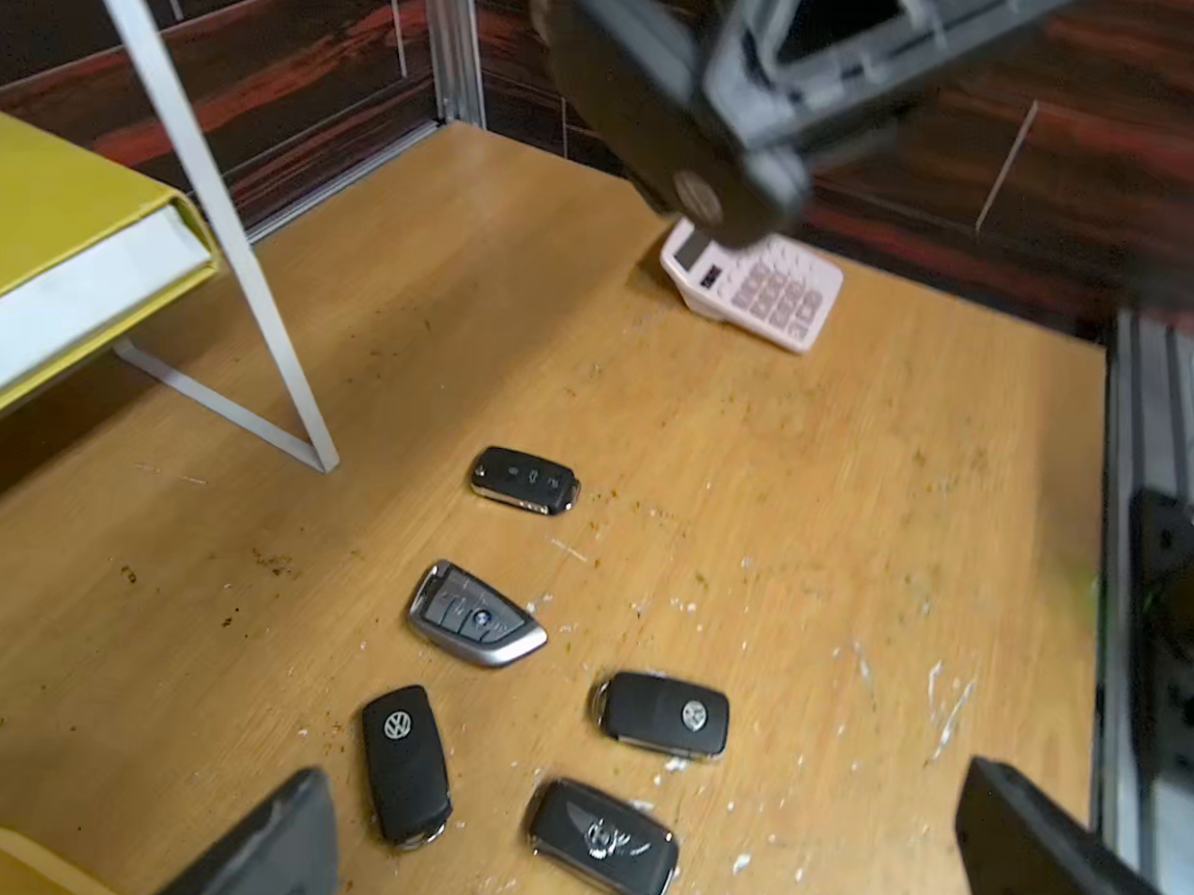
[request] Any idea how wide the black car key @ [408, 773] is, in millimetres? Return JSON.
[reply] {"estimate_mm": 35}
